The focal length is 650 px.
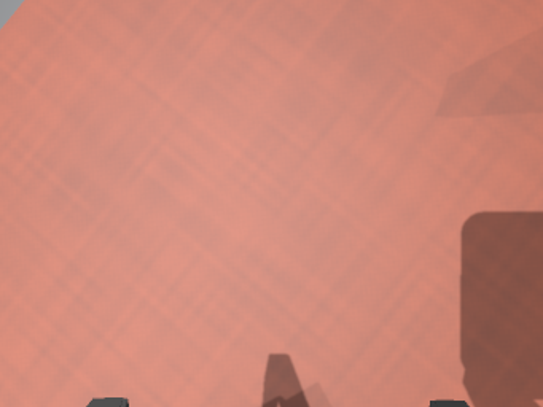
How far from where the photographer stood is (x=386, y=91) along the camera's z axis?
176mm

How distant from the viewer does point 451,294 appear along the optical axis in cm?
17.1

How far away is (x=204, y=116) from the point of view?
0.18 m

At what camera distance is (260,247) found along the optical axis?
179 millimetres

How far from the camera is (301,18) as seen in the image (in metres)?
0.18

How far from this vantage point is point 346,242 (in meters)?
0.18

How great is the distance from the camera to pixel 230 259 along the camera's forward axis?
180mm
